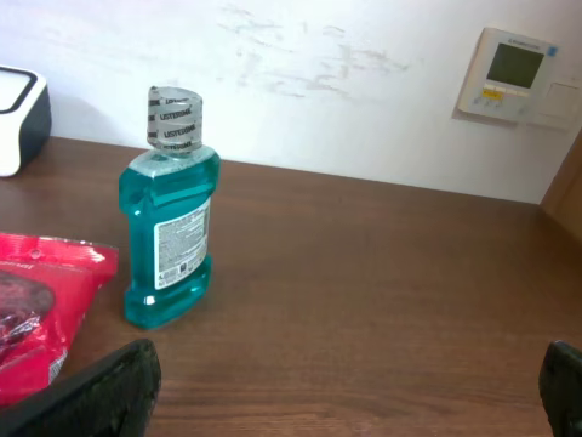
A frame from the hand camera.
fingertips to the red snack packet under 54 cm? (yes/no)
Yes.
